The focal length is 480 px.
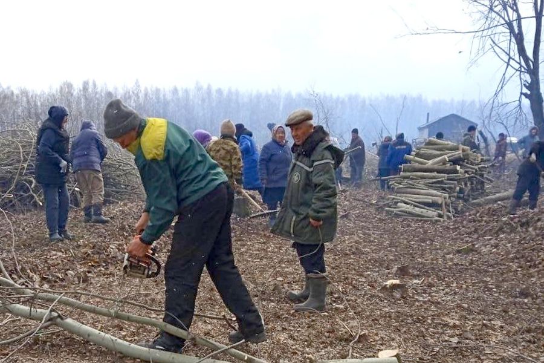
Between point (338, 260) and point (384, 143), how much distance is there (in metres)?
9.51

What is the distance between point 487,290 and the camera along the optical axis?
593cm

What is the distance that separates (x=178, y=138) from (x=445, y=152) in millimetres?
10681

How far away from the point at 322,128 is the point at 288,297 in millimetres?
1814

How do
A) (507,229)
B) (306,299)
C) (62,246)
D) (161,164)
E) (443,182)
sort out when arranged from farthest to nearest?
(443,182)
(507,229)
(62,246)
(306,299)
(161,164)

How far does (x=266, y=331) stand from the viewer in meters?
4.14

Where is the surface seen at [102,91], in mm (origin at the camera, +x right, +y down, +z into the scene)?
(-26428, -14085, 74438)

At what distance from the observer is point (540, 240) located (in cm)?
781

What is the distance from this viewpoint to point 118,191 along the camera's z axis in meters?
11.7

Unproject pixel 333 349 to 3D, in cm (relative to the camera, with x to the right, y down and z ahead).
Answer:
(50, 137, 389)

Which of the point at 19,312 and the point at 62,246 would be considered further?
the point at 62,246

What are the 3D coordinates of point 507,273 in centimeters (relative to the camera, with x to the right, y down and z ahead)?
(330, 129, 670)

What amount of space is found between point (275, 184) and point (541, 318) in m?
4.77

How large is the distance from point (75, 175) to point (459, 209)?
8.78m

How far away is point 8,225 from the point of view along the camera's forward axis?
8.28 m

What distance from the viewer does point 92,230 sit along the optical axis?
822 centimetres

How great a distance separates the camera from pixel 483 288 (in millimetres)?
6016

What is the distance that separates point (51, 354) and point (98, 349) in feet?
1.09

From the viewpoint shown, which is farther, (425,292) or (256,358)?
(425,292)

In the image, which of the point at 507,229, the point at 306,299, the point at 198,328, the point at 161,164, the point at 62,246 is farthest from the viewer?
the point at 507,229

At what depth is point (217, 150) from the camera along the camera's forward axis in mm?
7789

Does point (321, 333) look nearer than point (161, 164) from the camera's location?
No

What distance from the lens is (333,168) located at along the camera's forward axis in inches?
176
